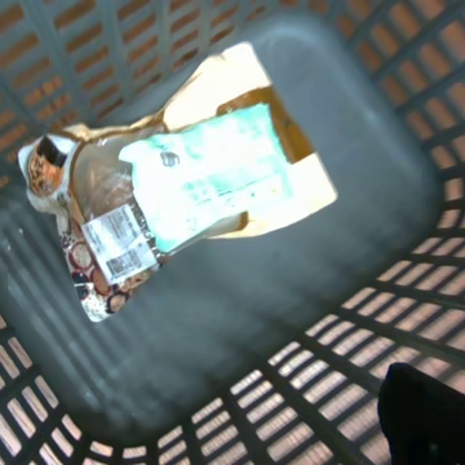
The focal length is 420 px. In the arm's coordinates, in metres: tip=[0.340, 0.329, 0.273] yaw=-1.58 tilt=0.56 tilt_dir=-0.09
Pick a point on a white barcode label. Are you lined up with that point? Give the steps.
White barcode label: pixel (114, 237)
Going straight down, the gripper lands at: (157, 305)
Gap right in the picture ≈ -0.032 m
Gap up in the picture ≈ 0.052 m
Picture right, in the arm's axes = (cos(yaw), sin(yaw)) = (cos(-1.58), sin(-1.58)) = (-0.009, -1.000)
Picture up, in the arm's axes = (-sin(yaw), cos(yaw)) = (1.000, -0.009)
Move = gap right × picture right + gap up × picture up = -0.032 × (-0.009, -1.000) + 0.052 × (1.000, -0.009) = (0.052, 0.032) m
New position = tip + move = (0.340, 0.329) + (0.052, 0.032) = (0.392, 0.361) m
Distance to move = √(0.052² + 0.032²) = 0.061 m
Lined up (within 0.02 m)? 0.061 ≥ 0.02, so no
